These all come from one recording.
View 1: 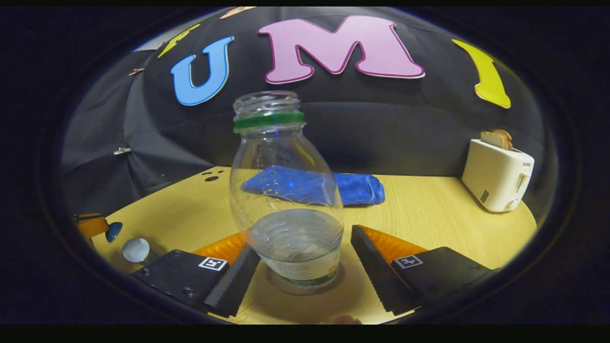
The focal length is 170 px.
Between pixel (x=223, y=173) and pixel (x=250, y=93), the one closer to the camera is pixel (x=250, y=93).
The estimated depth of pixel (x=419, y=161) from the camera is 15 inches.
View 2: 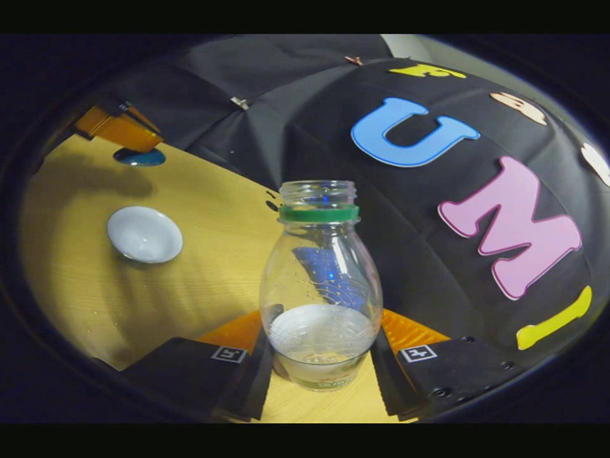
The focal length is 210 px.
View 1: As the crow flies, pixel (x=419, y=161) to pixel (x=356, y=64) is 12 inches.
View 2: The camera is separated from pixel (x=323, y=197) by 3 inches.
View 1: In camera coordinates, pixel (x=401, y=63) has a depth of 9 inches.
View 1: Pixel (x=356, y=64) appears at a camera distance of 11 inches.
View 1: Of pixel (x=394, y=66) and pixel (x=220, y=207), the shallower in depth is pixel (x=394, y=66).
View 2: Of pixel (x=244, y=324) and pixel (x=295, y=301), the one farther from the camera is pixel (x=244, y=324).
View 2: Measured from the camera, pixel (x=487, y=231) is 14 inches away.
